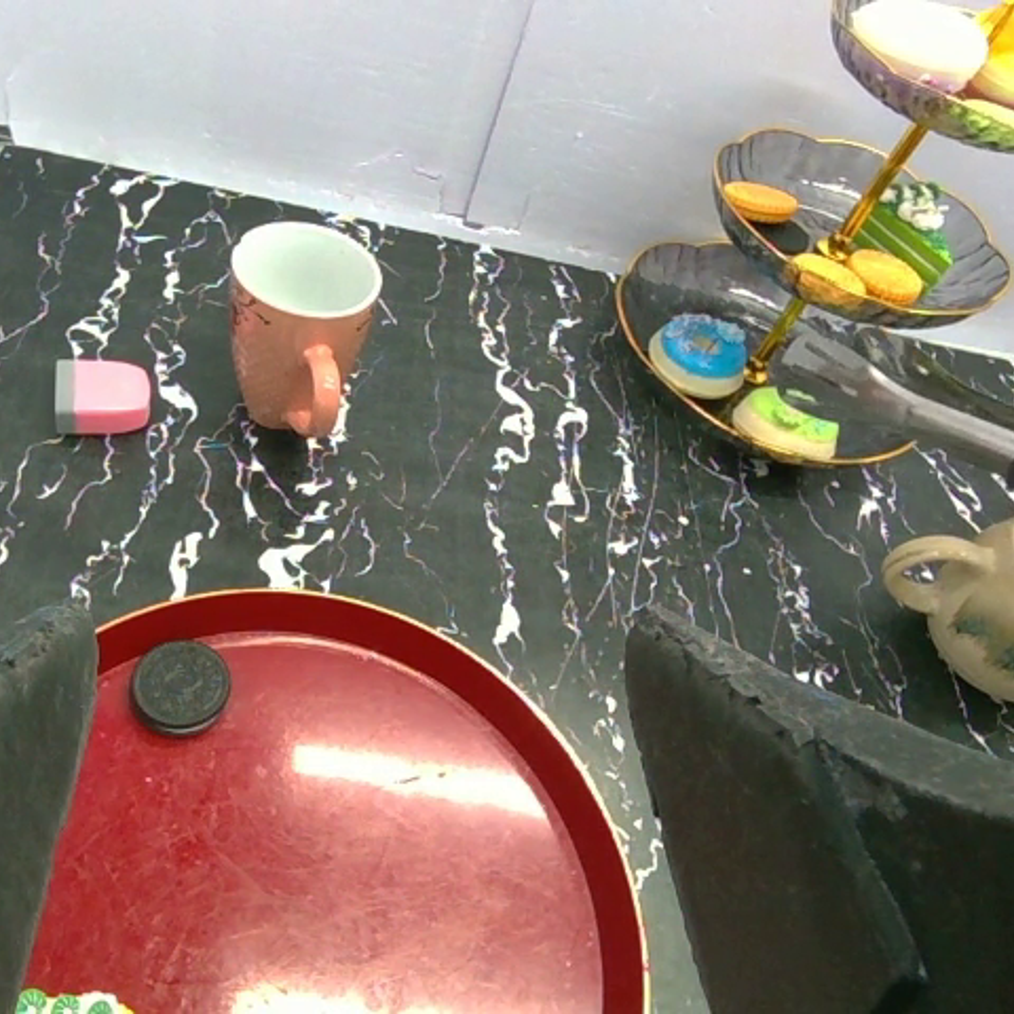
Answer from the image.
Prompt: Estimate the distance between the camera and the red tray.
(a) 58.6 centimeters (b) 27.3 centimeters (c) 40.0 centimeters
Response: c

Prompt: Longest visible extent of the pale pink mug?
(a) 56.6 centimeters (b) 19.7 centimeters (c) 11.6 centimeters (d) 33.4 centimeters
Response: c

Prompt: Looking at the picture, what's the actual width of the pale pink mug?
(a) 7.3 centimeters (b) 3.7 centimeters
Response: a

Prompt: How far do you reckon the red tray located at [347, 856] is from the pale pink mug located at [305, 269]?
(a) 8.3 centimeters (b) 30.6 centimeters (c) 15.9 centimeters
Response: b

